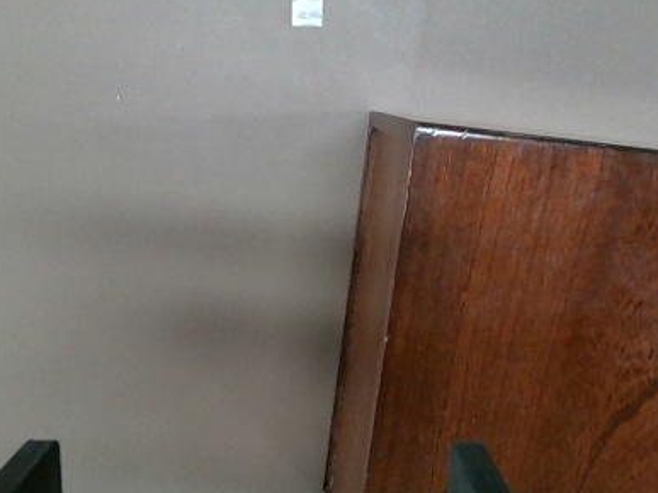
Question: I'd like the distance from the camera to the surface at (499, 351).
[a] 355 mm [b] 220 mm
Answer: [a]

Question: So how far away from us is the surface at (408, 410) in this picture?
[a] 593 mm [b] 360 mm [c] 218 mm [d] 132 mm
Answer: [b]

Question: Need depth of the surface at (497, 398) from the camera.
[a] 217 mm [b] 361 mm
Answer: [b]

